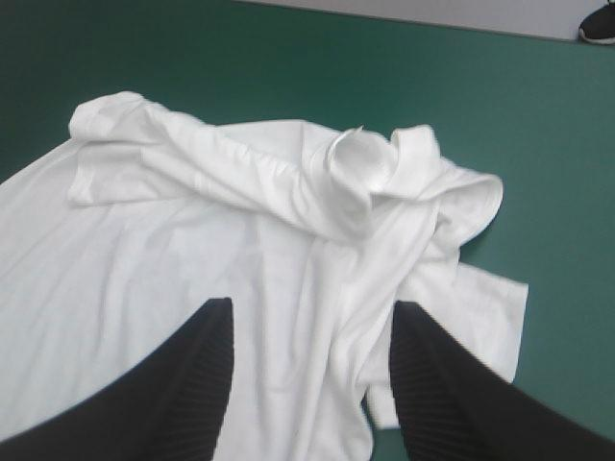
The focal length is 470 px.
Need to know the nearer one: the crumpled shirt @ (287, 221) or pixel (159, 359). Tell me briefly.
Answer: Pixel (159, 359), I think.
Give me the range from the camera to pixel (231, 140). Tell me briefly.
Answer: Maybe 47.9 centimetres.
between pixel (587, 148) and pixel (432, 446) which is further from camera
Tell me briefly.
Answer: Pixel (587, 148) is deeper.
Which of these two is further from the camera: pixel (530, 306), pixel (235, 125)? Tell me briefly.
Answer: Pixel (235, 125) is further away.
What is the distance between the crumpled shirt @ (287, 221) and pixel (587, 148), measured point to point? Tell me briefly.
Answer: Just about 25.7 centimetres.
